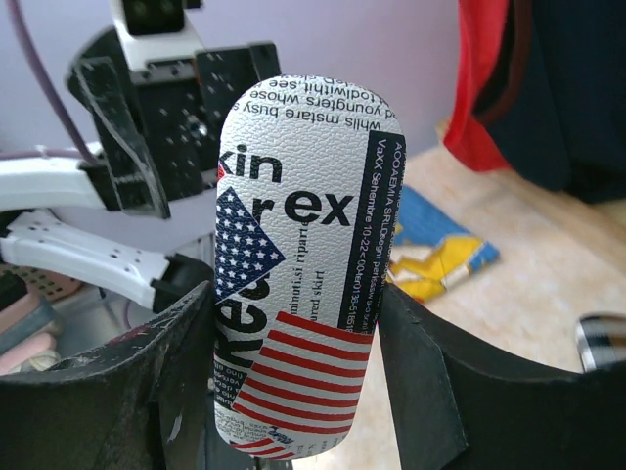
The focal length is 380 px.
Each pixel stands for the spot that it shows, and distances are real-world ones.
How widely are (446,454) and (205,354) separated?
0.075m

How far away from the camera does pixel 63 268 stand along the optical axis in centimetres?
49.0

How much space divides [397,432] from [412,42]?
760 millimetres

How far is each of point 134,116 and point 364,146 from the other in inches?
8.20

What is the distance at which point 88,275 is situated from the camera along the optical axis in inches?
19.58

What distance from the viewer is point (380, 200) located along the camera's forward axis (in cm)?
11.9

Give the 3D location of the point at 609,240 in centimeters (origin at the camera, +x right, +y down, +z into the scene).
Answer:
(35.0, 0.3, 44.7)

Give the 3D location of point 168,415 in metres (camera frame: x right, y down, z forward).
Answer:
(-0.033, 0.041, 0.088)

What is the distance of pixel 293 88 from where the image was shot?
0.364 ft

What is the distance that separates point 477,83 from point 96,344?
0.760 m

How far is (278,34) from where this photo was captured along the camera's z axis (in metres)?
0.666

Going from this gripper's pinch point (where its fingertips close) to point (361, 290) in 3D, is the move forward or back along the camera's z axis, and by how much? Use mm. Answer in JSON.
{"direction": "back", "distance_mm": 21}

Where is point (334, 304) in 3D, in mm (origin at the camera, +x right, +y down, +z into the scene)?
(7, 22, 127)

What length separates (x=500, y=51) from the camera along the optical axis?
1.271 feet

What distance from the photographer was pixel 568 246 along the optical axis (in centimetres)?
50.5

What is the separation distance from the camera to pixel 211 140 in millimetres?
294

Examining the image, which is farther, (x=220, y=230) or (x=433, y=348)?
(x=220, y=230)

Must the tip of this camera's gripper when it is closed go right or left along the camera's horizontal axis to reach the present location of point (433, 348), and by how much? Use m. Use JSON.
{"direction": "right", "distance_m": 0.031}

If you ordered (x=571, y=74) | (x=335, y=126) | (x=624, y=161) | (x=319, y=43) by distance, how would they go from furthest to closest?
(x=319, y=43), (x=624, y=161), (x=571, y=74), (x=335, y=126)

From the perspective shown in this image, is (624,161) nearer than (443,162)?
Yes

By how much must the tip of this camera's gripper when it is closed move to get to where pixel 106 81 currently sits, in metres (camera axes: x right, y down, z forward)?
(-0.127, -0.119, 0.091)

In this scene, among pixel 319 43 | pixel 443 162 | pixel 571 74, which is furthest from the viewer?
pixel 443 162

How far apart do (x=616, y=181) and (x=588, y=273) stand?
0.131 metres

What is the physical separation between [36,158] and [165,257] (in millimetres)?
190

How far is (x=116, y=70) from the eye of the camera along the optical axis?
0.798 feet

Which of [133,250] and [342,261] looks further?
[133,250]

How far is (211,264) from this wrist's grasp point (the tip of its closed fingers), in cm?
64.8
